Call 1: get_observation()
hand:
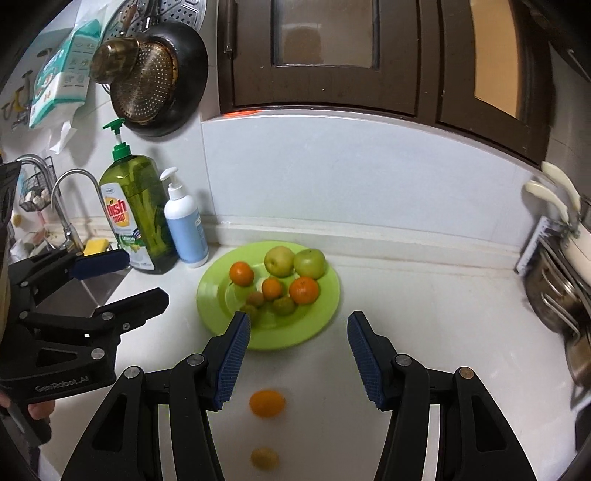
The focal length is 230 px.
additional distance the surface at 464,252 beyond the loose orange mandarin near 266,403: 188 mm
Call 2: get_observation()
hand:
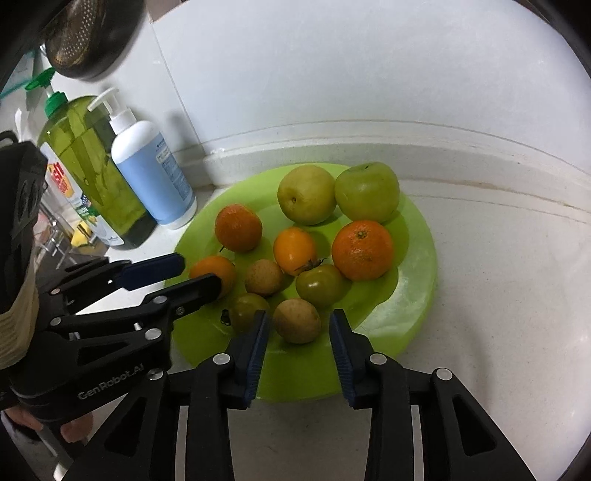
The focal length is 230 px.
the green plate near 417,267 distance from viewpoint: 140 mm
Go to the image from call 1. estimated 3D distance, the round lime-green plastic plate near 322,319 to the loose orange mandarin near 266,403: 137 mm
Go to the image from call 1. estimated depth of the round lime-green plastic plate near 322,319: 299 mm
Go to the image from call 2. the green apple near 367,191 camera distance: 147 mm
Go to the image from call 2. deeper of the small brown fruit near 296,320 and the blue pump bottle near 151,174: the blue pump bottle
